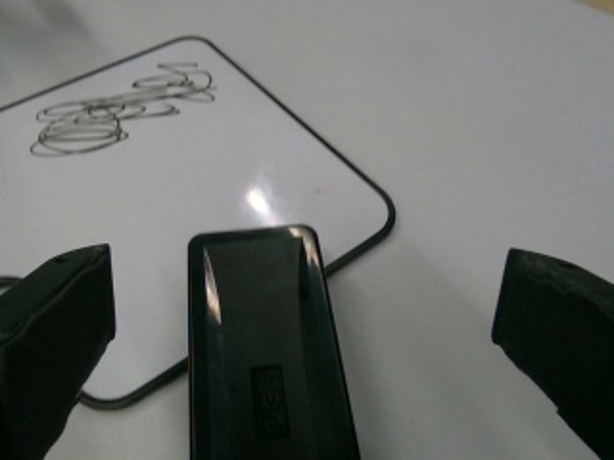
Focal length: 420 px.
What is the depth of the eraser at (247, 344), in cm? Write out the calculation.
Real size ≈ 4.8 cm
Opposite edges: (189, 346), (337, 341)
Apparent size = √((337 − 189)² + (346 − 341)²) = 148 px
Distance from the camera = focal length × real size / apparent size = 420 × 4.8 / 148 = 13.6 cm
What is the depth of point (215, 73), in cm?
26.7
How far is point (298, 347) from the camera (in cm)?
13.3
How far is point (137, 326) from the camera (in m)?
0.170
